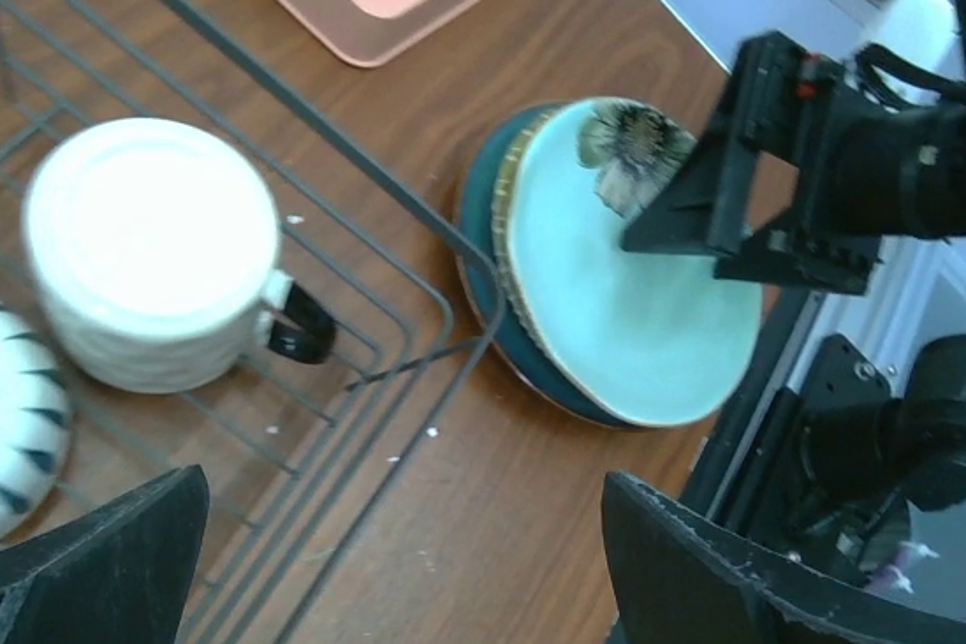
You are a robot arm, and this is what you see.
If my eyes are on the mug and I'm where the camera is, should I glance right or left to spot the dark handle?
right
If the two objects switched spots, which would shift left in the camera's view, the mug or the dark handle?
the dark handle
